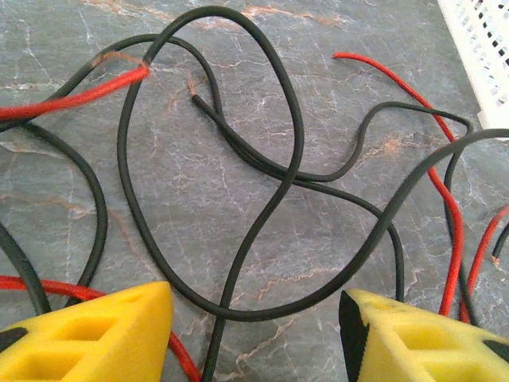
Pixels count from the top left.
(1) quick check: the white basket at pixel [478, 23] left or right of the tool tip
Solution: right
(2) Figure out if the end effector must move up or down in its own image frame to point at the white basket.
Solution: up
(3) Tell me the distance from the viewpoint to the white basket. I need it in centimeters. No need to be exact. Just the number.
Solution: 24
